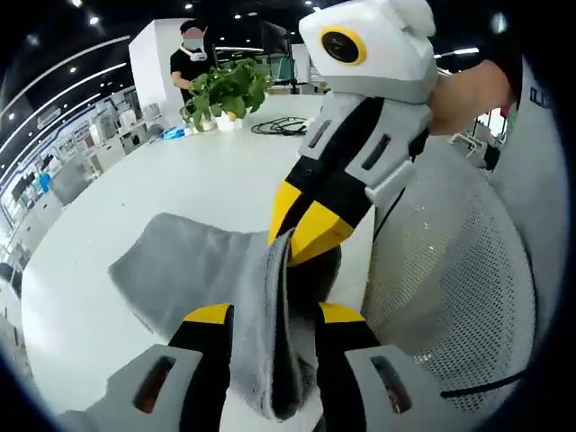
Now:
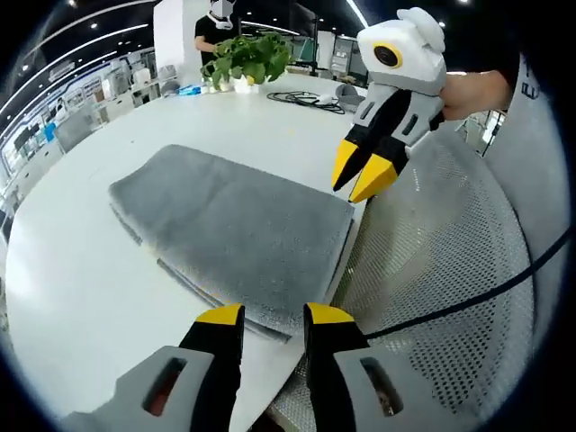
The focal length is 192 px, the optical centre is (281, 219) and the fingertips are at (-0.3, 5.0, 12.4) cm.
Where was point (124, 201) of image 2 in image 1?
[126, 286]
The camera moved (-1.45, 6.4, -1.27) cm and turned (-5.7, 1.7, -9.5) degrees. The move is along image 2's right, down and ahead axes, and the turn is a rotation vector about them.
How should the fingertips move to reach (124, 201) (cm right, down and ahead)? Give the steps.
In image 1: (126, 286)
Lens distortion: too large to triangulate
Estimated depth ≈ 21.0 cm
Right of the camera ≈ -23.0 cm
Down from the camera ≈ -2.7 cm
From the fingertips = (right, down, depth) - fingertips = (-23.0, -2.7, 21.0) - (-0.3, 5.0, 12.4) = (-22.7, -7.7, 8.6) cm
Is that point where the fingertips would close? no
